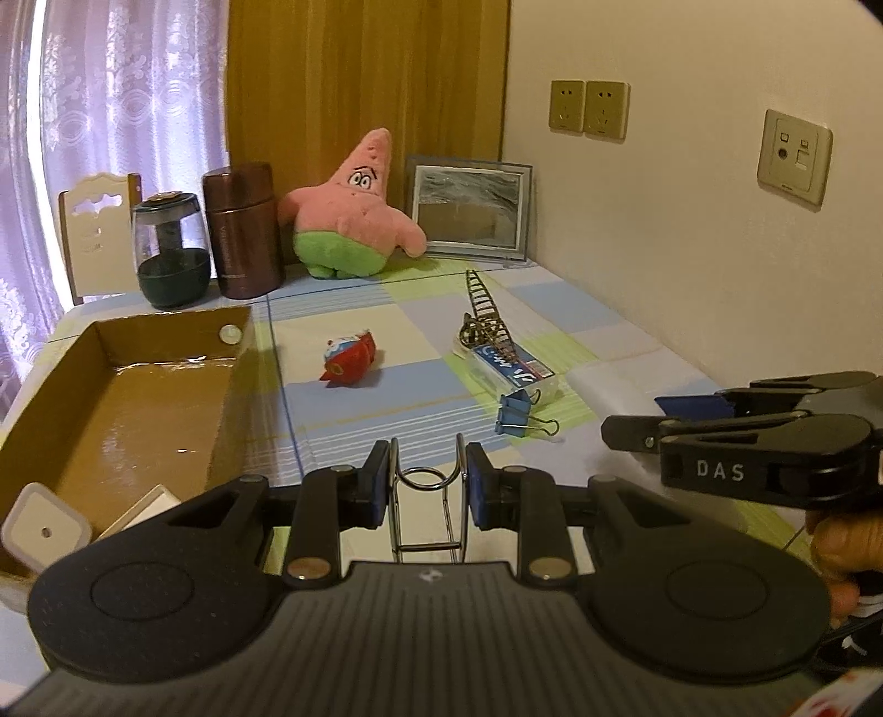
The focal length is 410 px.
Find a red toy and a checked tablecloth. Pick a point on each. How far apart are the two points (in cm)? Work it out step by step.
Red toy: pixel (351, 362), depth ≈ 38.9 cm
Checked tablecloth: pixel (387, 397), depth ≈ 39.3 cm
Gap in the image plane ≈ 4.9 cm
Depth gap = 39.3 − 38.9 = 0.4 cm
Straight-line distance = √(gap in the image plane² + depth gap²) = √(4.9² + 0.4²) = 4.9 cm
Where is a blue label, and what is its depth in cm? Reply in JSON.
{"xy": [511, 373], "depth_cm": 37.9}
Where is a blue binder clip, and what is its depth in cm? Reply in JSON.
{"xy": [514, 417], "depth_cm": 34.3}
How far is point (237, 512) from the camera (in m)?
0.075
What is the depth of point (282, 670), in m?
0.037
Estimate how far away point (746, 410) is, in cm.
17.6
